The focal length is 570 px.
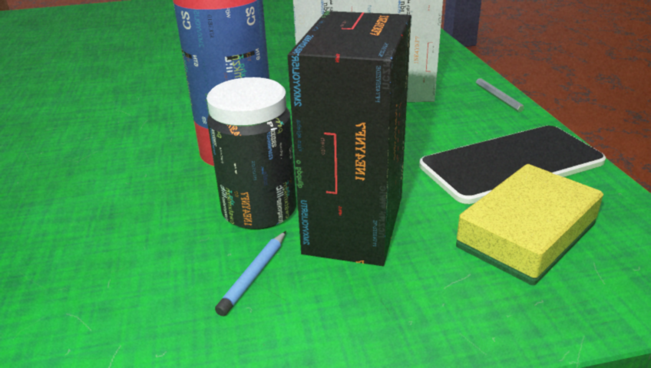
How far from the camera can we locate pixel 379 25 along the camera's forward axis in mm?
382

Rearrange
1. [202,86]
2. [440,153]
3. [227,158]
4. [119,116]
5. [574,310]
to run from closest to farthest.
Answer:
[574,310] < [227,158] < [202,86] < [440,153] < [119,116]

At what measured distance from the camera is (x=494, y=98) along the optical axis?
65.3cm

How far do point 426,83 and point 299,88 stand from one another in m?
0.317

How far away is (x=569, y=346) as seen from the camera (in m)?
0.347

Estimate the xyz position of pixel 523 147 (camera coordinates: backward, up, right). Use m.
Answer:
(-0.539, 0.035, 0.188)

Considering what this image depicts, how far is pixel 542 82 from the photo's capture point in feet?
7.890

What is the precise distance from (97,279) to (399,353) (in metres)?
0.224

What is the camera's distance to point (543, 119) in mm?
604

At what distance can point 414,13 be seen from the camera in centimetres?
59.5

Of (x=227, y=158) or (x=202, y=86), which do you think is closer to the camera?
(x=227, y=158)

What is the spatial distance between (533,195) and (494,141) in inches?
5.08

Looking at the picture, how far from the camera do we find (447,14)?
2.777m

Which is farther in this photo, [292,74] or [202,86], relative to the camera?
[202,86]

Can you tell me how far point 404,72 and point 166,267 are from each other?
22.4 centimetres

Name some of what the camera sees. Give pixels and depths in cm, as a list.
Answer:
- sponge (528, 222): 40.3 cm
- jar (252, 152): 41.1 cm
- box (349, 133): 36.1 cm

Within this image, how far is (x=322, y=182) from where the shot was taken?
1.269 feet

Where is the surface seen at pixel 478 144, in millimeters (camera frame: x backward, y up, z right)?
(-546, 38, 148)
